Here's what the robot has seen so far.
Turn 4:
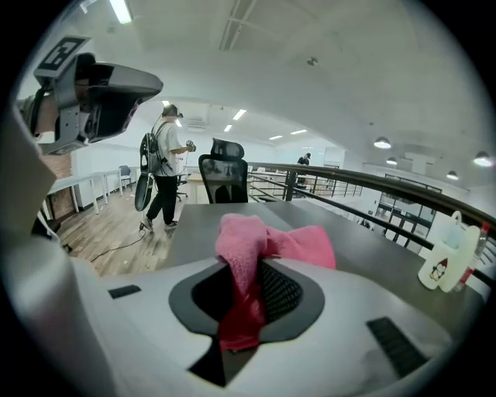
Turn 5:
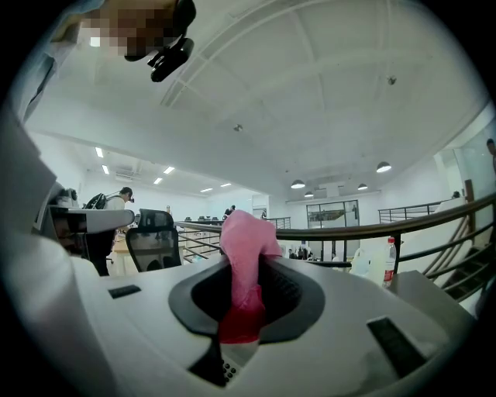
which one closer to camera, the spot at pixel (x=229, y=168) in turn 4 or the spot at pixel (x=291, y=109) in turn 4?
the spot at pixel (x=229, y=168) in turn 4

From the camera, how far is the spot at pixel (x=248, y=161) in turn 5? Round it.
4.1 m

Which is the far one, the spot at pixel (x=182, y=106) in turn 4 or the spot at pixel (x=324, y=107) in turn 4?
the spot at pixel (x=182, y=106) in turn 4

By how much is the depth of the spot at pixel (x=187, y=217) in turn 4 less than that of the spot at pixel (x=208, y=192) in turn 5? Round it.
5.6 m

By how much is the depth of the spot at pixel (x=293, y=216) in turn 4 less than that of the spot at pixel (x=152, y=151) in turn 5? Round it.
1.3 m

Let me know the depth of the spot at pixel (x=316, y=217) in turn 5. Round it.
6.0 m

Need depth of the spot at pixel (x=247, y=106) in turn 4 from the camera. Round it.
2.1 m

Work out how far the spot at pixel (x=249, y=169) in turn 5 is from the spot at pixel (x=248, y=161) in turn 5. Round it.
0.3 m

